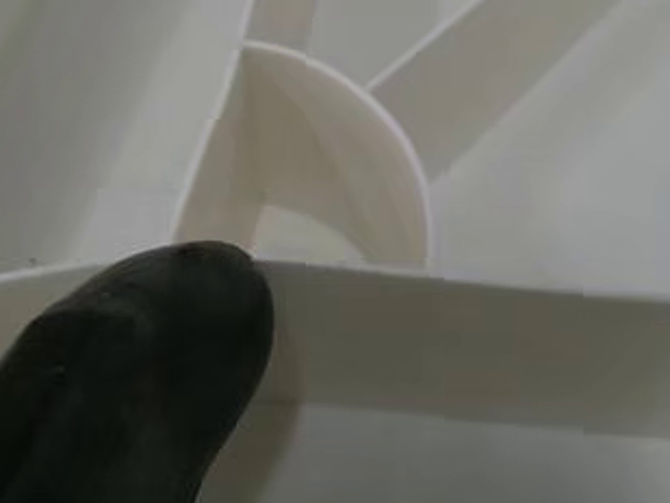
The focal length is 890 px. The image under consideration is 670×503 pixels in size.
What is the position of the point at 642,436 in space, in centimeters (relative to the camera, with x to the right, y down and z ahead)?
(4.2, 2.5, 11.6)

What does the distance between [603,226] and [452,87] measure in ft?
0.112

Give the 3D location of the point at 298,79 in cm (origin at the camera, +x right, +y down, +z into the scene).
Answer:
(-0.5, -2.5, 12.7)

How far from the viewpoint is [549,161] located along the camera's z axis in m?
0.151

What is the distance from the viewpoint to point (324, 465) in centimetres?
11.9

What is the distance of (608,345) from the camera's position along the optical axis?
105mm

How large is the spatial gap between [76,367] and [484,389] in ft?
0.191

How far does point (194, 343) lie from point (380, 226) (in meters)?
0.052

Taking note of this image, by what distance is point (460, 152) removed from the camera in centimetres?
15.2

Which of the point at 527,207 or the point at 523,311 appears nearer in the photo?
the point at 523,311

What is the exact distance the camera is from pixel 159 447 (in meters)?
0.077

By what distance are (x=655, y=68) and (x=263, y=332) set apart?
10.8 centimetres

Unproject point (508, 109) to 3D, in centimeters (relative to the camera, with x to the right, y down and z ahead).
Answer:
(3.2, -2.6, 15.8)

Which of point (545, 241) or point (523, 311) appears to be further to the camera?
point (545, 241)

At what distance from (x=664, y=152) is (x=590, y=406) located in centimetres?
6.0

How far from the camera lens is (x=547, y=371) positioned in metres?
0.109

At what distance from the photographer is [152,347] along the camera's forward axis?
75 mm

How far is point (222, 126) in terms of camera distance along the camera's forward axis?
12.9 centimetres

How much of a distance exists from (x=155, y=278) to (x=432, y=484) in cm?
5.2

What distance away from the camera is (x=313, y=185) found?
13.6 centimetres
